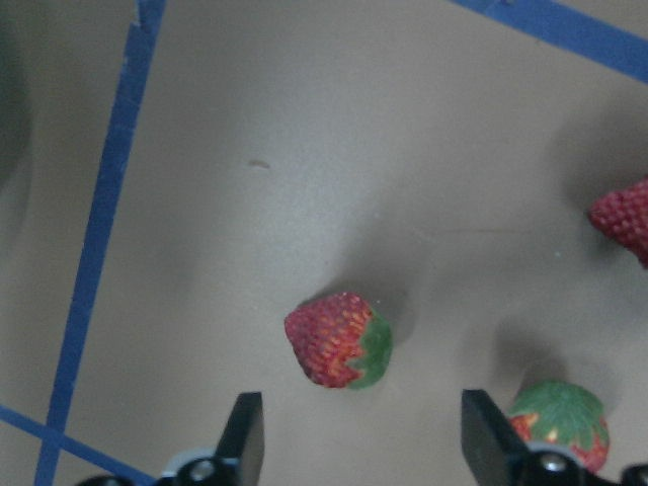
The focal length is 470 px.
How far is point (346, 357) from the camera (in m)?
0.147
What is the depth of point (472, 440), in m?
0.145
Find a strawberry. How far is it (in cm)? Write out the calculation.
Location: (340, 339)
Edges: (324, 298), (363, 387)
Size in pixels = √((363 − 324)² + (387 − 298)²) = 97 px
Physical size ≈ 3.2 cm
Distance from the camera = focal length × physical size / size in pixels = 470 × 3.2 / 97 = 15.5 cm
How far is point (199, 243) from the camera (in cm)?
17.2
